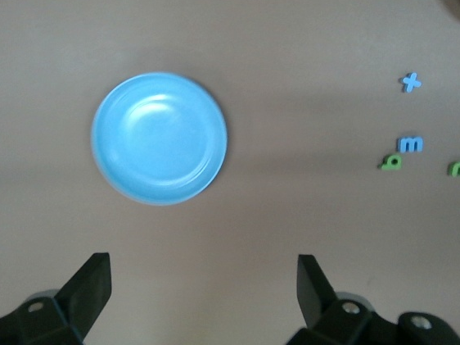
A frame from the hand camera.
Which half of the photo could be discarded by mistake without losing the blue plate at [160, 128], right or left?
right
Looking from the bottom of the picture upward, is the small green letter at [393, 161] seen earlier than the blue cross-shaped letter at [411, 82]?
yes
